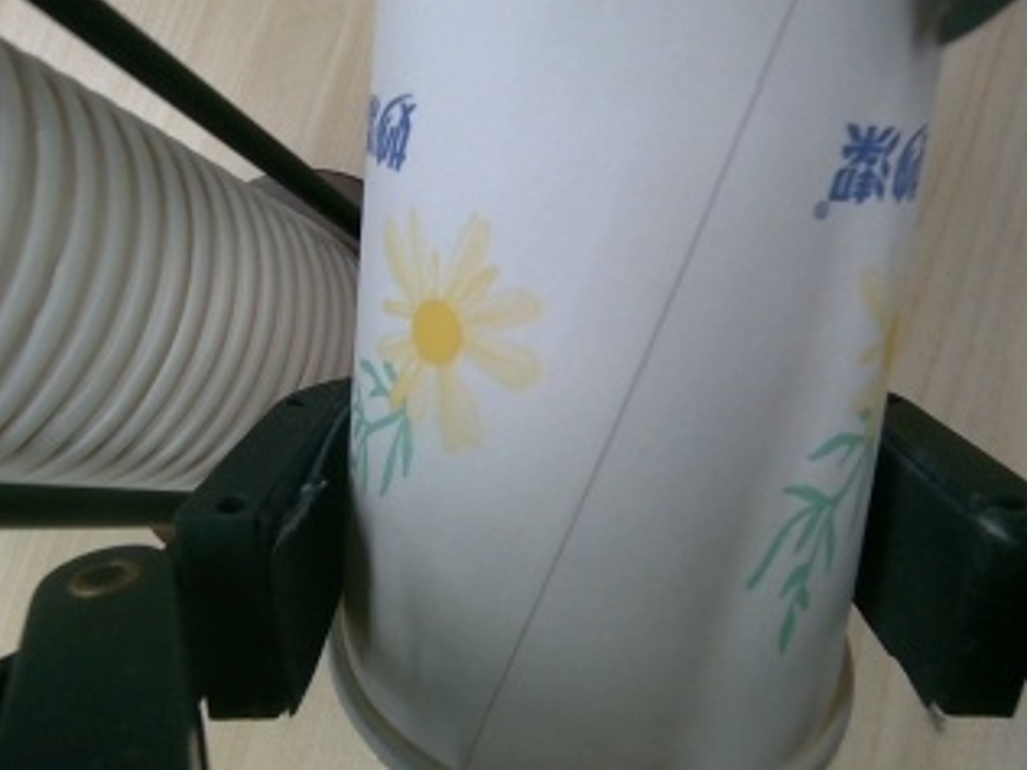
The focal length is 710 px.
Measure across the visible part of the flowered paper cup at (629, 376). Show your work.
Real span ≈ 4.6 cm
Edges: (358, 358), (883, 393)
Span in the image = √((883 − 358)² + (393 − 358)²) = 526 px
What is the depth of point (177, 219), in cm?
11.6
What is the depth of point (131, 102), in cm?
24.2
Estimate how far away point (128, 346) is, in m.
0.110
